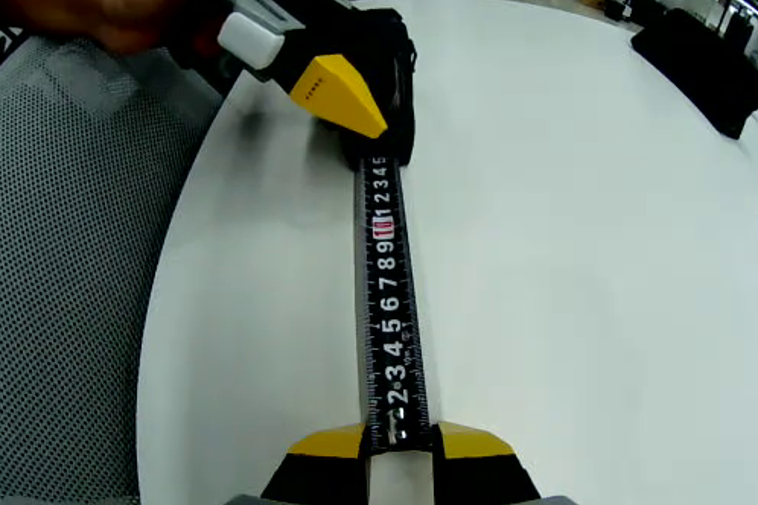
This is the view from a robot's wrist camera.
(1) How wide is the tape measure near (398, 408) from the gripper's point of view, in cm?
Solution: I'd estimate 2.4 cm.
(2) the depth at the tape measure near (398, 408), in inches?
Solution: Around 4.5 in.
